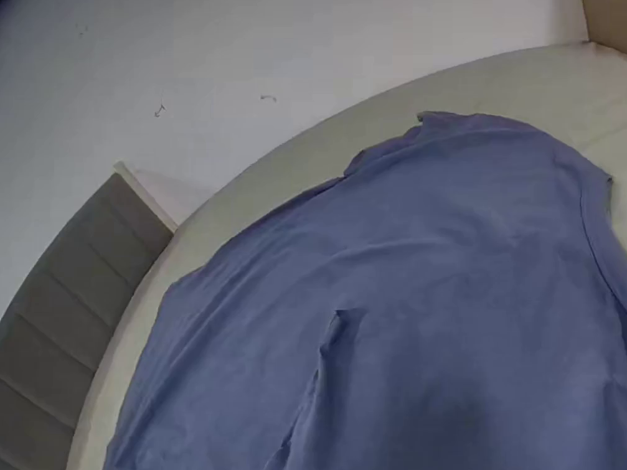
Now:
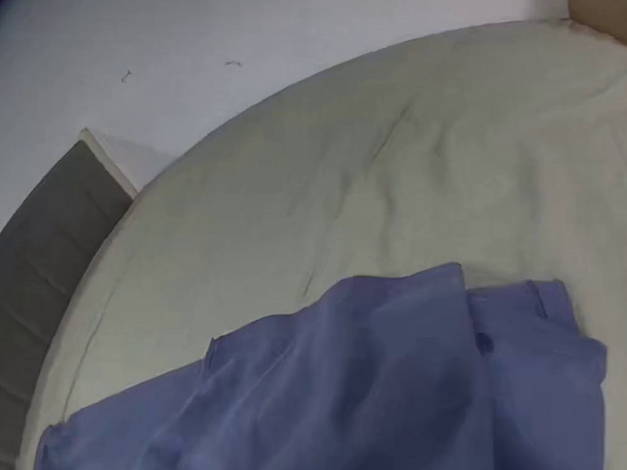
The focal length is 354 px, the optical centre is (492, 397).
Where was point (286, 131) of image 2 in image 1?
[342, 159]
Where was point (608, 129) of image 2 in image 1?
out of view
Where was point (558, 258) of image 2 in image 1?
out of view
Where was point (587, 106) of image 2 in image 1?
out of view
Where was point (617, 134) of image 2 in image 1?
out of view
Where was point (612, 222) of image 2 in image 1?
out of view
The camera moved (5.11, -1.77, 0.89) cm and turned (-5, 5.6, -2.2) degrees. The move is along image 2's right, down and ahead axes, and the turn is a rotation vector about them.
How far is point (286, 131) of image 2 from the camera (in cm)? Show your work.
Match in image 1: (342, 159)
Lens distortion: too large to triangulate
Estimated depth ≈ 38.6 cm
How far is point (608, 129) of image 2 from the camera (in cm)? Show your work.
Match in image 1: out of view, so can't triangulate
Estimated depth ≈ 25.0 cm
